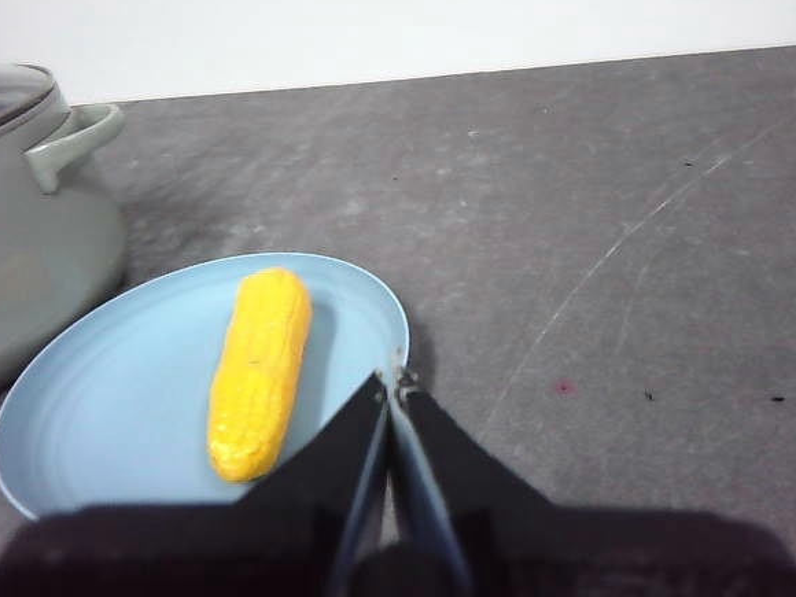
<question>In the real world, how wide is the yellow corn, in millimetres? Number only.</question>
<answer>37</answer>
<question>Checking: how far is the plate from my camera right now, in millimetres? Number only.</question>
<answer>304</answer>
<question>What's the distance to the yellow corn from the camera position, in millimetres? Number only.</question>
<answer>267</answer>
